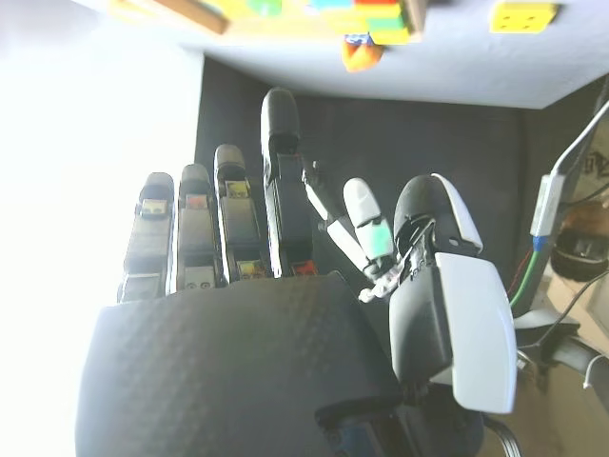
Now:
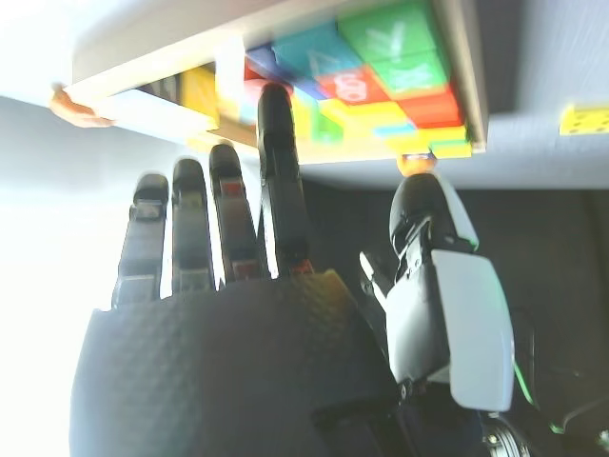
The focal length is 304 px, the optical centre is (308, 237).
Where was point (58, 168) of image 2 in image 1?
out of view
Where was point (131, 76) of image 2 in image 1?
out of view
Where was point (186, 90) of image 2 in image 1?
out of view
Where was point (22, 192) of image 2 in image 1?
out of view
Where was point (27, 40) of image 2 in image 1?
out of view
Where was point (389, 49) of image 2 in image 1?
out of view
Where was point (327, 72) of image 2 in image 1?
out of view
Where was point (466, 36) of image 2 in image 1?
out of view
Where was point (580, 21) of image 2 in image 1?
out of view
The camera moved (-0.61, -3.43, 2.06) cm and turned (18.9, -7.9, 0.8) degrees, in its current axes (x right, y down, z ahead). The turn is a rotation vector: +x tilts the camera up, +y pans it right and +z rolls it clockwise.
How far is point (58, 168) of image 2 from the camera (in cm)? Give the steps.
Same point in image 1: out of view, so can't triangulate
Depth ≈ 36.6 cm
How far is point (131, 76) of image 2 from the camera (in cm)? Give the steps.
Same point in image 1: out of view, so can't triangulate
Depth ≈ 16.9 cm
